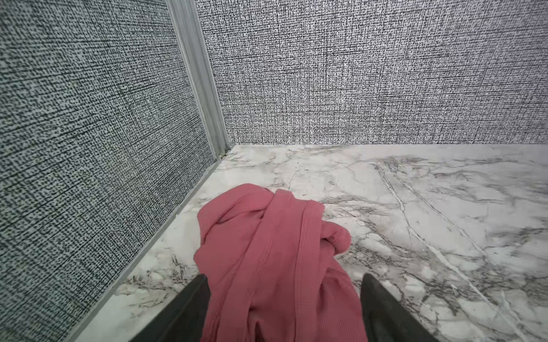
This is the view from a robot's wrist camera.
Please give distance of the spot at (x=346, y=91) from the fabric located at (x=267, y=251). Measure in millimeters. roughly 394 millimeters
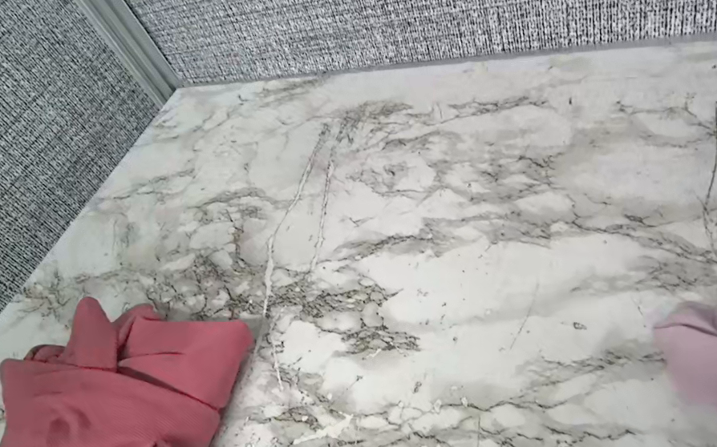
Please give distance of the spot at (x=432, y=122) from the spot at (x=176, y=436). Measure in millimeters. roughly 353 millimeters
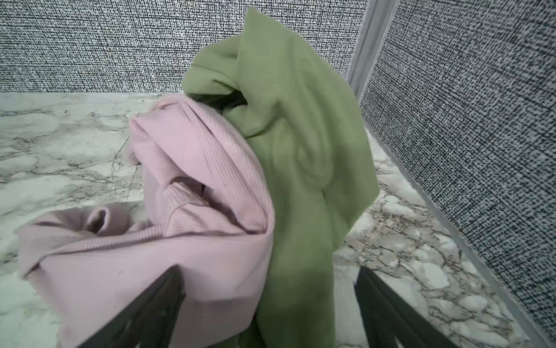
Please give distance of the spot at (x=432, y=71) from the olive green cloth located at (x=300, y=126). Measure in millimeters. roughly 309 millimeters
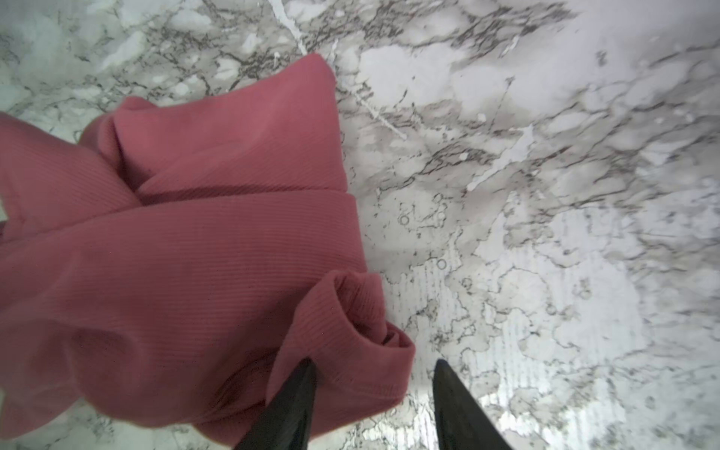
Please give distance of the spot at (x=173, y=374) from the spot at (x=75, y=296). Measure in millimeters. roughly 40 millimeters
